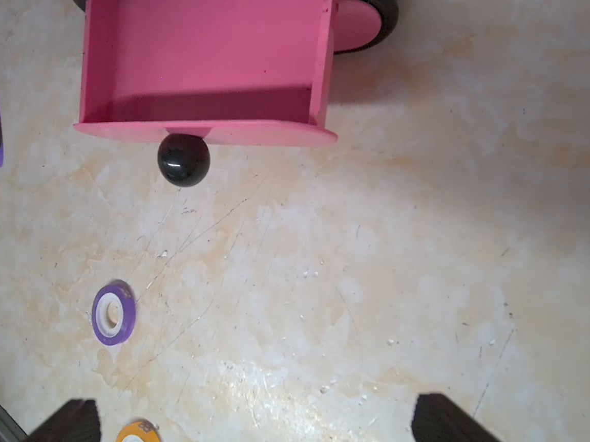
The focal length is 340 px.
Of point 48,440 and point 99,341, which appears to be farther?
point 99,341

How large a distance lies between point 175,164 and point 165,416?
21.8 cm

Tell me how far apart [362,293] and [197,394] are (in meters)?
0.16

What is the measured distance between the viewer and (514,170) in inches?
8.52

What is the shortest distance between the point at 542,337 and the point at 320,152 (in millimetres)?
166

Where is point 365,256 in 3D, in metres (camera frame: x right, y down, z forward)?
(0.046, 0.022, 0.241)

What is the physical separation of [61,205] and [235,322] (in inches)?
10.60

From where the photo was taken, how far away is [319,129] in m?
0.16

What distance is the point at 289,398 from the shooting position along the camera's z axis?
0.25 m

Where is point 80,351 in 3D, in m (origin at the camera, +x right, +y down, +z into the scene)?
(-0.228, 0.130, 0.335)

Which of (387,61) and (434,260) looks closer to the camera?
(434,260)

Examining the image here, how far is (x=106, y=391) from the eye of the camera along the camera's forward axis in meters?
0.32

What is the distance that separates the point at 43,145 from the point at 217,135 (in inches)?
13.87

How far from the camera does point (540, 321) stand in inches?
8.02

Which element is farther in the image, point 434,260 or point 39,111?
point 39,111

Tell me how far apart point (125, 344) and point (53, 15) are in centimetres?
41.8

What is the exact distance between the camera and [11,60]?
459 mm

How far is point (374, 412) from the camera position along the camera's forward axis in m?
0.23

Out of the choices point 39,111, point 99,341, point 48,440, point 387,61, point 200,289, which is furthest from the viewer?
point 39,111

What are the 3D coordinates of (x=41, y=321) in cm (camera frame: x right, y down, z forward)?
(-29.9, 11.0, 36.6)

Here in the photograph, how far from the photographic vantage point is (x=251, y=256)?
27.4cm

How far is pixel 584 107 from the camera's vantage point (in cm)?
20.9

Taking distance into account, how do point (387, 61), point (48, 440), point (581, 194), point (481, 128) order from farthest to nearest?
point (387, 61), point (481, 128), point (581, 194), point (48, 440)
